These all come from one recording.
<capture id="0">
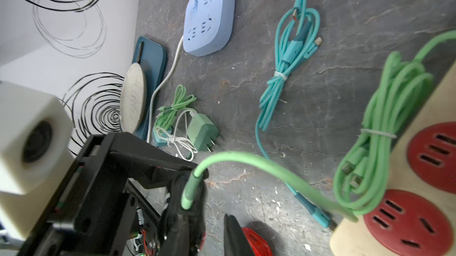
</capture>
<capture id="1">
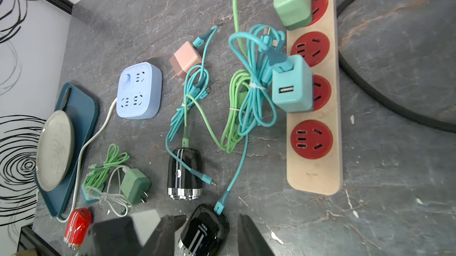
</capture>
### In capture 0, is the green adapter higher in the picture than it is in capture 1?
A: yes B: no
A

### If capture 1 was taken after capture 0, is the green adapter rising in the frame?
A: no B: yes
A

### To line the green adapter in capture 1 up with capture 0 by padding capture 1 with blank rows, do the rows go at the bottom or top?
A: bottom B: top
A

